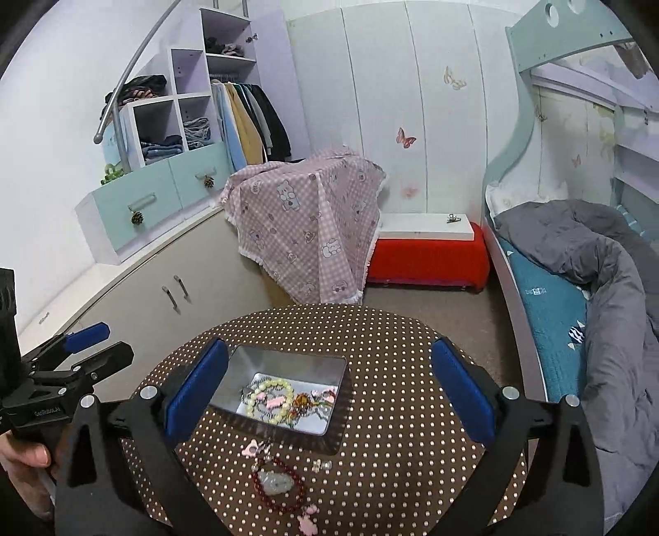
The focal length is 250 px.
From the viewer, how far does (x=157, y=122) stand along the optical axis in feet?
2.77

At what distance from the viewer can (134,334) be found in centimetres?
64.9

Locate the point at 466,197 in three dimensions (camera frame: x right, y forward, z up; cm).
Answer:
(86.0, 137.3, 44.7)

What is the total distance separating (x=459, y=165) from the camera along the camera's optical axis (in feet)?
4.24

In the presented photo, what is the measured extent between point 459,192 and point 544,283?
0.85m

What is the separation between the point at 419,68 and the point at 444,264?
1153 mm

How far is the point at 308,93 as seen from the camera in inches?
52.27

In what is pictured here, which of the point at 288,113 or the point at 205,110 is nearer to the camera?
the point at 205,110

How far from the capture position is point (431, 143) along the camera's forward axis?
128.4 cm

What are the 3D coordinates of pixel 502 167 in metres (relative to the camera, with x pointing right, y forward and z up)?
(1.033, 1.162, 0.602)

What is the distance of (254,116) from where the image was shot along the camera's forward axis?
117.8cm

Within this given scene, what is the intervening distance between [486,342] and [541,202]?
883 mm

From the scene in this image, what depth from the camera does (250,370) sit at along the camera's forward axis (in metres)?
0.31

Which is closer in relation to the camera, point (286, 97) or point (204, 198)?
point (204, 198)

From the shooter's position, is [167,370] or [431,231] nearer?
[167,370]

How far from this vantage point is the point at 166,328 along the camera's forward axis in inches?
30.69

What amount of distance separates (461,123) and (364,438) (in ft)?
5.11

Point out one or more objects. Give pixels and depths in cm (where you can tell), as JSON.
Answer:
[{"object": "pale stone", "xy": [278, 485], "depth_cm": 18.5}, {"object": "pale green bead bracelet", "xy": [270, 396]}, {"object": "open metal tin", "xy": [284, 361], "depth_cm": 28.8}, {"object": "round brown polka-dot table", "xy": [396, 466], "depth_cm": 19.3}]
